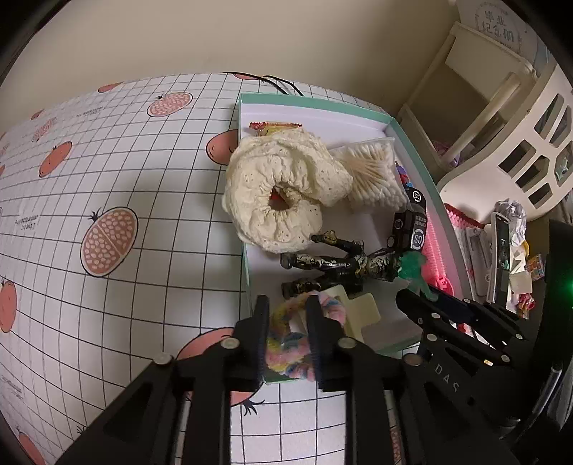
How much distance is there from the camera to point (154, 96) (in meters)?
0.237

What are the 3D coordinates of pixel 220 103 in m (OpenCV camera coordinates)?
(-0.090, -0.197, 0.248)

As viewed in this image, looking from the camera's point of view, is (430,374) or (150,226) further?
(150,226)

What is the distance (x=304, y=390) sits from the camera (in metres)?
0.142

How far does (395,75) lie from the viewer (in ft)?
1.066

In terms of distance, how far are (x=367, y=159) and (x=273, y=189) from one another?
0.095 m

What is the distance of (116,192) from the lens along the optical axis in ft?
0.554

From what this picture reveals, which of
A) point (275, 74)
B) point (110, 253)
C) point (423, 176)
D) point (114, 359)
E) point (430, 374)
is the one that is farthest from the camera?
point (275, 74)

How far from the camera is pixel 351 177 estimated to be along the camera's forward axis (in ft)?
0.554

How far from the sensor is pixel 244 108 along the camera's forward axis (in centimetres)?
23.2

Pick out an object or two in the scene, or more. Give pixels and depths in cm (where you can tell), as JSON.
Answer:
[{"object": "teal-rimmed white tray", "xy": [397, 132], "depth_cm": 26.7}, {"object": "pastel scrunchie", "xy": [287, 343], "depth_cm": 10.9}, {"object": "cream lace ruffle", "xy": [279, 192]}]

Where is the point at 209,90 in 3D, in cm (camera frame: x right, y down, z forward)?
(-11.7, -23.9, 26.0)

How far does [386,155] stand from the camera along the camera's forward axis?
0.606 ft

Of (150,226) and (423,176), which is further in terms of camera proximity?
(423,176)

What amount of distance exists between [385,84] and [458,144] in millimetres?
228

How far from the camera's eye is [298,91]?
10.79 inches

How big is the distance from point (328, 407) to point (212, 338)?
0.353ft

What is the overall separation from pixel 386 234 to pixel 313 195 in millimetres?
102
